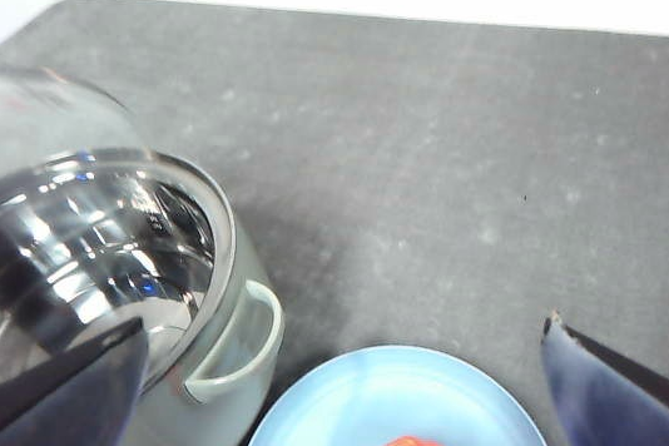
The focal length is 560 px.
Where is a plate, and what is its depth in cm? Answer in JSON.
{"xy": [375, 395], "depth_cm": 40.4}
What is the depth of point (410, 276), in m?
0.473
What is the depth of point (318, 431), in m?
0.393
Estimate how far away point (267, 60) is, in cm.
71.8
